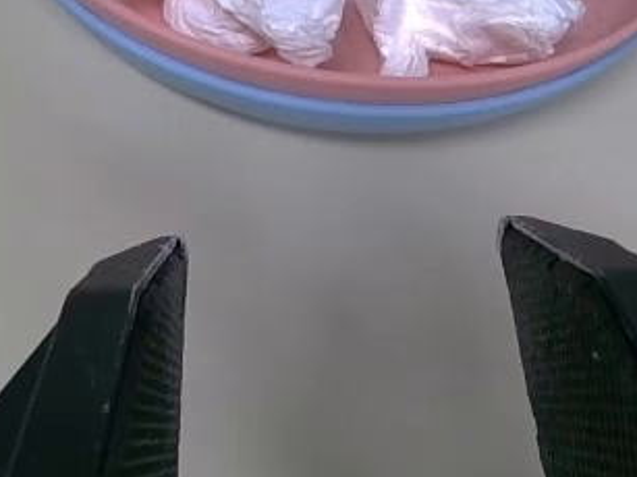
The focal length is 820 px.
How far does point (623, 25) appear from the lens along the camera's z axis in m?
0.213

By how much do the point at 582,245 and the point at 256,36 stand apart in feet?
0.431

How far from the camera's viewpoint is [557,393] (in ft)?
0.279

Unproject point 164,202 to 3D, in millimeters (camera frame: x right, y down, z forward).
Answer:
(-36, -9, 190)

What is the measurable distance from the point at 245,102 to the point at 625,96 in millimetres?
108

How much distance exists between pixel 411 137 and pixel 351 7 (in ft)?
0.138

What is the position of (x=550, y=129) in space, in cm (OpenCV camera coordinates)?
(6.0, -2.9, 21.7)

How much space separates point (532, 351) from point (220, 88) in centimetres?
11.5

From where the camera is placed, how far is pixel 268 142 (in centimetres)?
20.3

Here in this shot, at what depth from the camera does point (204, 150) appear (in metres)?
0.200

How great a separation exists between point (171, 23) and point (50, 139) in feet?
0.138

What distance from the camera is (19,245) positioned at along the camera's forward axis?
17.9 cm

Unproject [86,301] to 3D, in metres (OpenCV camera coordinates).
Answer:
(-0.021, 0.006, 0.074)

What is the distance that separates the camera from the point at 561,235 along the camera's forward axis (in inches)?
3.64

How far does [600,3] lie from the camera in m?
0.229

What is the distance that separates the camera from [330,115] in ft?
0.617

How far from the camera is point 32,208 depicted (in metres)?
0.185

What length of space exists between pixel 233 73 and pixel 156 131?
1.15 inches
